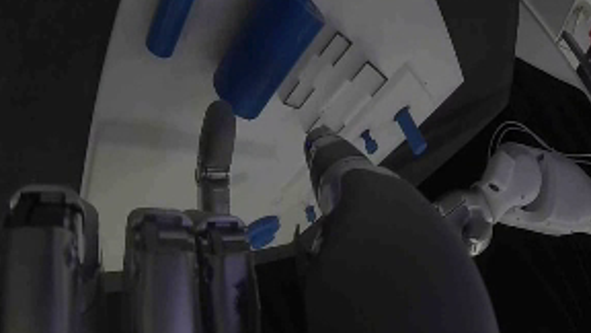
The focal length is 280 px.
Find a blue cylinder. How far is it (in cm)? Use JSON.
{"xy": [284, 19], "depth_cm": 11.2}
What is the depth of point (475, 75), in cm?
30.4
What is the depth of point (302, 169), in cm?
29.8
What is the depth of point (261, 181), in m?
0.275
